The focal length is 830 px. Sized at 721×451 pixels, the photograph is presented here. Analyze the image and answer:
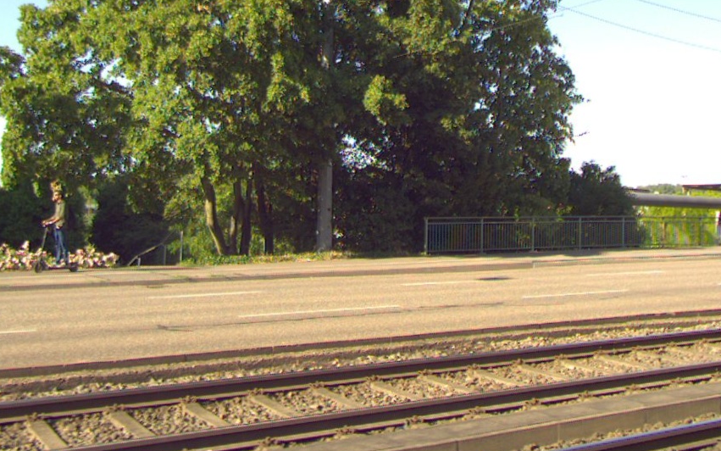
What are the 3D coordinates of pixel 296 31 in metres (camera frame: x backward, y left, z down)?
(-22.60, 1.76, -5.09)

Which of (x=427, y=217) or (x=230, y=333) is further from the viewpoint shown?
(x=427, y=217)

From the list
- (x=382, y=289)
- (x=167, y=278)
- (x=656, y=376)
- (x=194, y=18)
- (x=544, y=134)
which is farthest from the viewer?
(x=544, y=134)

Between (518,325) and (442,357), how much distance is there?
214 centimetres

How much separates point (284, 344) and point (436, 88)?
19.4 m

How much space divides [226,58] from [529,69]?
1757 cm

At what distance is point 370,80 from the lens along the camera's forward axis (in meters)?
22.6

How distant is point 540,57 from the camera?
3472 cm

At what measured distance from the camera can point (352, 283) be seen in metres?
16.9

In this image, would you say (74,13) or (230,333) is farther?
(74,13)

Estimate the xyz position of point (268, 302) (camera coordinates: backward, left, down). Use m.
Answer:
(-13.38, 1.49, 1.18)

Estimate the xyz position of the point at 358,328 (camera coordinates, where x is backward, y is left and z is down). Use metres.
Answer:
(-10.78, 0.04, 1.27)

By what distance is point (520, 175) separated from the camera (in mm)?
34949

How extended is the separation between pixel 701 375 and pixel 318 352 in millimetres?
3778

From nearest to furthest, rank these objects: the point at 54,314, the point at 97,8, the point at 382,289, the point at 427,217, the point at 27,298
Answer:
the point at 54,314
the point at 27,298
the point at 382,289
the point at 97,8
the point at 427,217

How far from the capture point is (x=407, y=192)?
29180 millimetres

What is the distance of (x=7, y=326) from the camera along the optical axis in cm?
1039

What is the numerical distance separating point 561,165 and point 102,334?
2947cm

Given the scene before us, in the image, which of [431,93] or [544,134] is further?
[544,134]

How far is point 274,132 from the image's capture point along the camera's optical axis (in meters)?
24.2

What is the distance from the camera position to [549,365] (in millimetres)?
9116

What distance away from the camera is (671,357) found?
29.1ft

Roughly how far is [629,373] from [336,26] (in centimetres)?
1889
